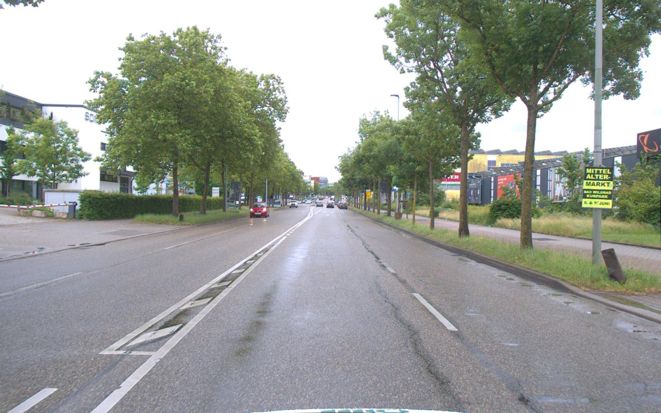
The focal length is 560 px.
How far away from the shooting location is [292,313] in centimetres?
764

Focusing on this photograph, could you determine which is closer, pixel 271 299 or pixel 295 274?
pixel 271 299

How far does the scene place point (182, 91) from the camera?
3444 cm

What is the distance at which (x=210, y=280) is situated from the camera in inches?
419

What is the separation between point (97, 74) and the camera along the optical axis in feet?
120

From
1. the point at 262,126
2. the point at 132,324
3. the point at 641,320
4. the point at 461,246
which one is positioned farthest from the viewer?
the point at 262,126

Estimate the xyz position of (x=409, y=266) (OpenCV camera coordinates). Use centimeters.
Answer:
(188, 153, 1420)

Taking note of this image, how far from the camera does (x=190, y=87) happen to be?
3333cm

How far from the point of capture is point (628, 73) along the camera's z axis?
17556mm

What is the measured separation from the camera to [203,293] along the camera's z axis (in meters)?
9.16

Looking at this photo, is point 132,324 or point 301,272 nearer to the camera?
point 132,324

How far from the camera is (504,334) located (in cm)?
690

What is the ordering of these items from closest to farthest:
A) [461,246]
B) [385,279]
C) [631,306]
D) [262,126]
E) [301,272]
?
[631,306] < [385,279] < [301,272] < [461,246] < [262,126]

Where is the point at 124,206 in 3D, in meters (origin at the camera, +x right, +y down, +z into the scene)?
(-15.23, 0.24, 40.09)

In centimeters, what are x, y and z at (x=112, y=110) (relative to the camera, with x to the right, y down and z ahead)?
(-1440, -569, 3584)

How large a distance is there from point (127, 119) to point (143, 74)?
9.36ft

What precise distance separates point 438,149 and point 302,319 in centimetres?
2336

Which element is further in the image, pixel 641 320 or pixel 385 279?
pixel 385 279

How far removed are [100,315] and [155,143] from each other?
29077 mm

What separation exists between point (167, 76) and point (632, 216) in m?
27.3

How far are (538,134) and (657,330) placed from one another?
948 centimetres

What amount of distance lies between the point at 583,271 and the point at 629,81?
8.19 meters

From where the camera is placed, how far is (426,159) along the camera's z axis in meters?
30.8
